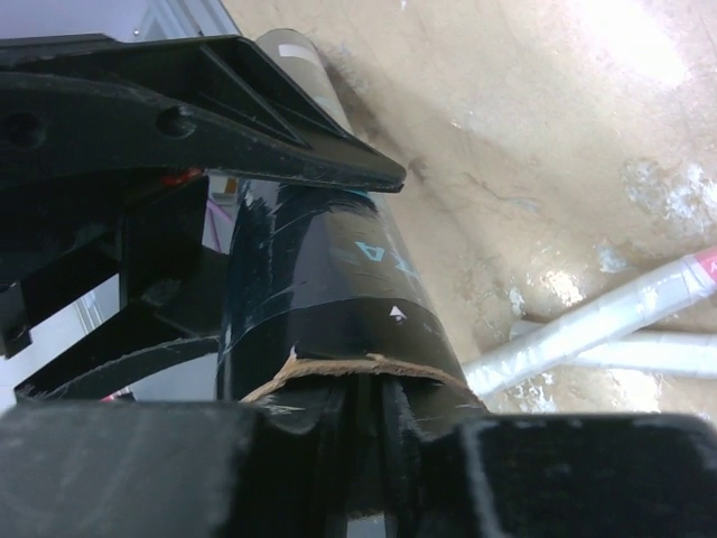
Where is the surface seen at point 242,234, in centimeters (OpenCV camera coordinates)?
(-4.2, -1.4, 14.7)

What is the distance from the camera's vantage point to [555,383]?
0.32 meters

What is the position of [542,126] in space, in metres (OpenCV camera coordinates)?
(0.123, -0.105, 0.306)

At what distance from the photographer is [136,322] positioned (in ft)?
0.56

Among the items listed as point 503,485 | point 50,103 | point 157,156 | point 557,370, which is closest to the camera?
point 503,485

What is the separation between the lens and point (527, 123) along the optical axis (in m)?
0.31

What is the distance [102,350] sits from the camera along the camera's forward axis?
0.16m

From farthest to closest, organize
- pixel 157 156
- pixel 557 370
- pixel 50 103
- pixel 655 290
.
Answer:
pixel 557 370
pixel 655 290
pixel 157 156
pixel 50 103

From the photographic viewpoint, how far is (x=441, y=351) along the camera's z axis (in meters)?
0.10

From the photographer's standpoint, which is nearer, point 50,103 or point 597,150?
point 50,103

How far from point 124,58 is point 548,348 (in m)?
0.26

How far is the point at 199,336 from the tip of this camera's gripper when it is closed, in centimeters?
6.7

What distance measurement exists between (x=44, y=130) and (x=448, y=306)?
1.007ft

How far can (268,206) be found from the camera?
148 mm

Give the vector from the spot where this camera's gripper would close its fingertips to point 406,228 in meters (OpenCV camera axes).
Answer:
(0.035, -0.059, 0.229)

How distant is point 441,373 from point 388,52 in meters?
0.35

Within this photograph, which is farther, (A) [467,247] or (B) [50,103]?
(A) [467,247]

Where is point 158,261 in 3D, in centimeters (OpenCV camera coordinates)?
(-8.7, -0.6, 18.3)

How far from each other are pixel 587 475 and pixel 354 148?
0.463ft

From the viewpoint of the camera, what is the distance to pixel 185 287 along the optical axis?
190 mm

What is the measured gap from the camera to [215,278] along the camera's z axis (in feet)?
0.65

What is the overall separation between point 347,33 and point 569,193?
0.24 metres

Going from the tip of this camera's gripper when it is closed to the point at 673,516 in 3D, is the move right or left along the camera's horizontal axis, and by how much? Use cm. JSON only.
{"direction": "right", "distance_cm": 2.2}

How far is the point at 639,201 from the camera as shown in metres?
0.28

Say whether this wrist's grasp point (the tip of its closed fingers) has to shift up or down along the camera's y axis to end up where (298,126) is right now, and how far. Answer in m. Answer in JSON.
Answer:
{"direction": "up", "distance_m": 0.070}

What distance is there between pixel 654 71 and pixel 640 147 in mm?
45

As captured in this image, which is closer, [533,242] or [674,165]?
[674,165]
